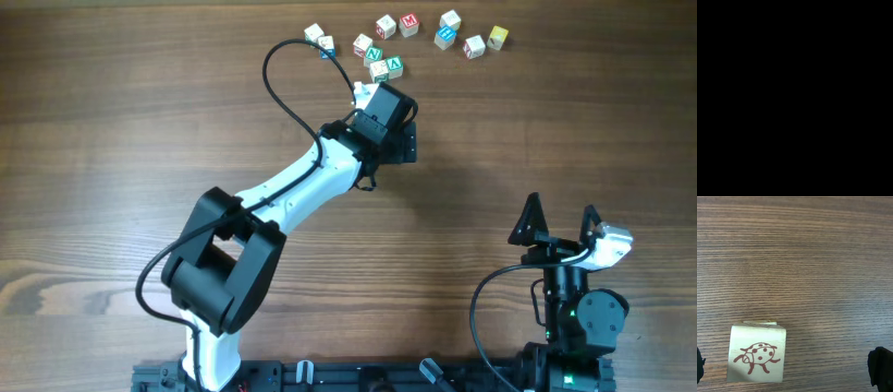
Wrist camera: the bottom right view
distance from camera to the red-brown ladybird drawing at x=758, y=360 in metres? Round it. Digits only. 0.10
In this wrist-cam shot, is the red-brown ladybird drawing at x=758, y=360 on the left or the right side of the fingers? left
